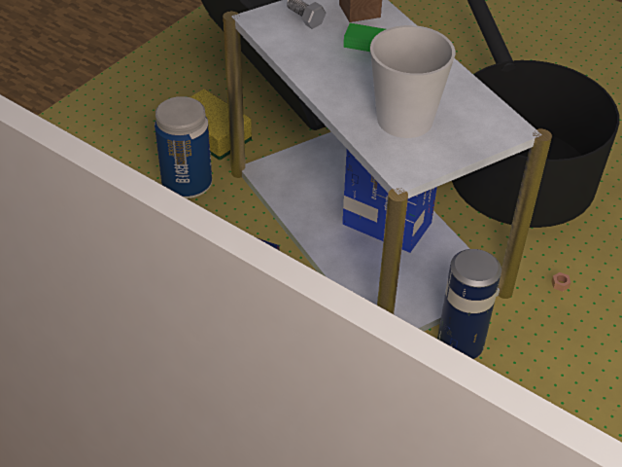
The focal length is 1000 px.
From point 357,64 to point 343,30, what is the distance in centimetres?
6.5

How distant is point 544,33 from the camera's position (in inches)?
61.41

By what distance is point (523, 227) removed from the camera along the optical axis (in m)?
1.092

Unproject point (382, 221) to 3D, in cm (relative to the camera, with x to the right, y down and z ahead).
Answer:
(8.6, -1.5, 120.1)

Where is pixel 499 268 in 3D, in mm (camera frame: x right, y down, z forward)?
(195, 36, 1033)

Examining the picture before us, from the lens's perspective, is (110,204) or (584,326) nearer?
(110,204)

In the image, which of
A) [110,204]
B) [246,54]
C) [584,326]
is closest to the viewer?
[110,204]

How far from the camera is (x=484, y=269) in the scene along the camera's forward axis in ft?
3.380

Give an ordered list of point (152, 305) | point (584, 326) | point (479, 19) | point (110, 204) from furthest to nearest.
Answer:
point (479, 19), point (584, 326), point (152, 305), point (110, 204)

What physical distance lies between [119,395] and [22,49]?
6.351ft

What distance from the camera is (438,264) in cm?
120.1

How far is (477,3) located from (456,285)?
0.509m

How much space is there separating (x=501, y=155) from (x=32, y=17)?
6.699 feet

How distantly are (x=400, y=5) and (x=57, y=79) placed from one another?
121.9cm

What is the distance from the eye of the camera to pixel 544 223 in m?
1.258

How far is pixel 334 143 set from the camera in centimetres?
135.1

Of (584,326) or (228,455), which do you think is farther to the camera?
(584,326)

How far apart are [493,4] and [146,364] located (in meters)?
1.026

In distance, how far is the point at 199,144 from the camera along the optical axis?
4.026ft

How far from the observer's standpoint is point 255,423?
75.4cm

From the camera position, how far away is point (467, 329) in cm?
106.8

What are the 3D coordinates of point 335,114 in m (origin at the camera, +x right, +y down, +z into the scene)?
(0.026, -0.123, 1.028)
